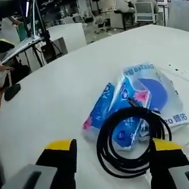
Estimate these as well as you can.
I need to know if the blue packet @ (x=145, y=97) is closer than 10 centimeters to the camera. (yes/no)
no
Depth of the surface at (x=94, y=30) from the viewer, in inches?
It's roughly 152.1 inches from the lens.
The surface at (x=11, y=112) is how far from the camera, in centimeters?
The depth is 35.8 centimeters.
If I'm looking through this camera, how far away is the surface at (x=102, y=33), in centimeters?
Maybe 360.7 centimeters.
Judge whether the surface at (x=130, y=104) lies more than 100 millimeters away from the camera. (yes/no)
yes
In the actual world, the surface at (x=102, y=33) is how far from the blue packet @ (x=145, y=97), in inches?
Approximately 155.2 inches.
